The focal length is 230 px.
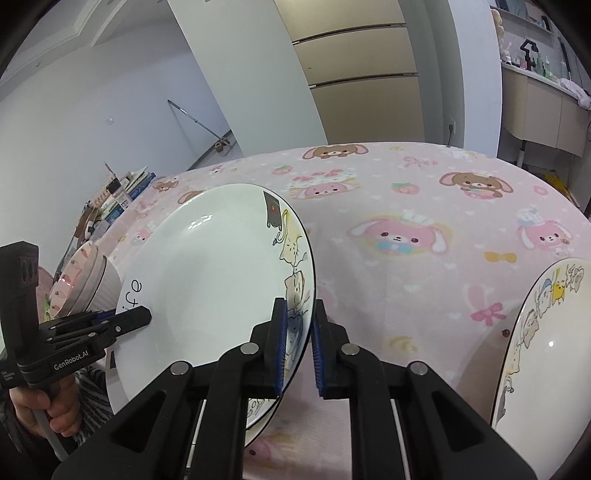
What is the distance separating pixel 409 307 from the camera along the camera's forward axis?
0.141 metres

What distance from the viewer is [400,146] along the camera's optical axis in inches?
11.13

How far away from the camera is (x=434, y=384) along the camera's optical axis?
2.10 inches

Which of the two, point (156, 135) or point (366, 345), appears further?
point (156, 135)

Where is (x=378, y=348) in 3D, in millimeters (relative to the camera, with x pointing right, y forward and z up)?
(55, 130, -66)

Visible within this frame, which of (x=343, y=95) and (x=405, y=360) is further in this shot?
(x=343, y=95)

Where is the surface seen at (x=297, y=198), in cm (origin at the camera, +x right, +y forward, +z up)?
(0.4, 26.8, 5.8)

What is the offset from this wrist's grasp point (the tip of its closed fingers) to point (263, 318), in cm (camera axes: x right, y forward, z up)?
(-2.1, 1.2, -1.0)

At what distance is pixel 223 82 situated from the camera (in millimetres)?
1401

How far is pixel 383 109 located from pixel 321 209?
37.67 inches

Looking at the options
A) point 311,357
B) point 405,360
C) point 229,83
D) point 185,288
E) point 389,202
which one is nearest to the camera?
point 405,360

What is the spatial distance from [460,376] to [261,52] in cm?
182.9

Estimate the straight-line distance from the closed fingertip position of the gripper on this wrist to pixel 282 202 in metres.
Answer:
0.070

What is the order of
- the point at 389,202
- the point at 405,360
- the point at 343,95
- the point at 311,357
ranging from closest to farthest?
the point at 405,360, the point at 311,357, the point at 389,202, the point at 343,95

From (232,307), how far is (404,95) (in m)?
1.101

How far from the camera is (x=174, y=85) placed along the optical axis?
2.215 meters

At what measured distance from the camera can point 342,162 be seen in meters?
0.294

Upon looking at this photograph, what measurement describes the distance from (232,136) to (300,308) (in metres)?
3.840

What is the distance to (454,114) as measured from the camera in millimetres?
905

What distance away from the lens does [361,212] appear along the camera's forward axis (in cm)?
21.9

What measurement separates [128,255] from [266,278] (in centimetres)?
33.3

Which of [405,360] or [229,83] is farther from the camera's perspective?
[229,83]

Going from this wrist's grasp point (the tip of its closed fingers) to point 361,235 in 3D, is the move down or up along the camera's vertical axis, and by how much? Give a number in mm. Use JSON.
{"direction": "up", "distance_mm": 47}

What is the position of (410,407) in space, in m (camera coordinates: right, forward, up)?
(0.037, 0.052, -0.051)

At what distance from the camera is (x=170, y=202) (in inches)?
15.96

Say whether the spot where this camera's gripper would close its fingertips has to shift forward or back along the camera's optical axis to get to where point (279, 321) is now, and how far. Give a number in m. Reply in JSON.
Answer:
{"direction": "back", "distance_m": 0.033}

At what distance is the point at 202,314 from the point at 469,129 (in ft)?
4.460
